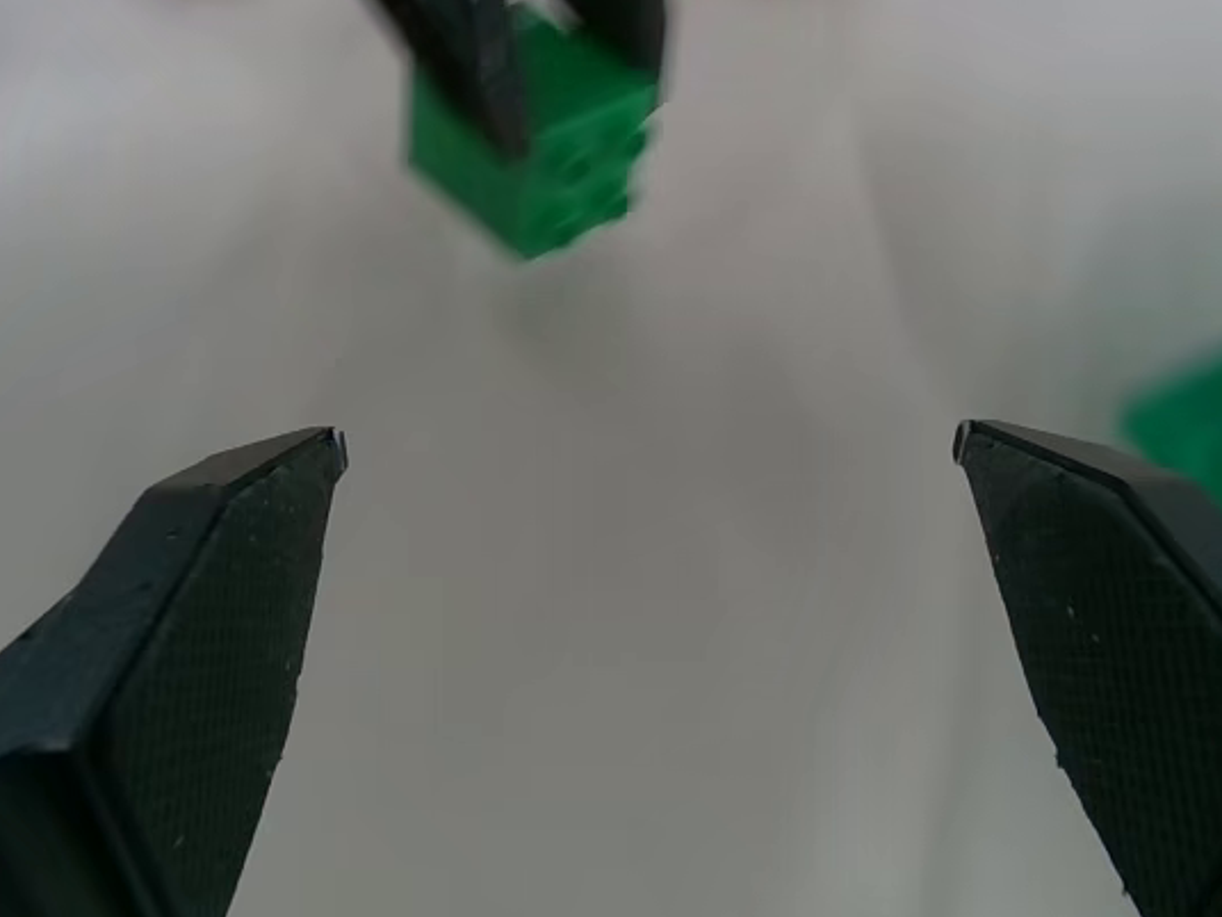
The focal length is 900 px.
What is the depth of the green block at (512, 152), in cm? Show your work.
Real span: about 4.1 cm
Edge pixels: (463, 211), (601, 48)
Span in pixels = sqrt((601 - 463)^2 + (211 - 48)^2) = 214 px
Depth = focal length * real span / span in pixels = 900 * 4.1 / 214 = 17.2 cm
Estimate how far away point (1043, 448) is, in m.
0.09
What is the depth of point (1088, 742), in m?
0.08
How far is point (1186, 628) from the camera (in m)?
0.06
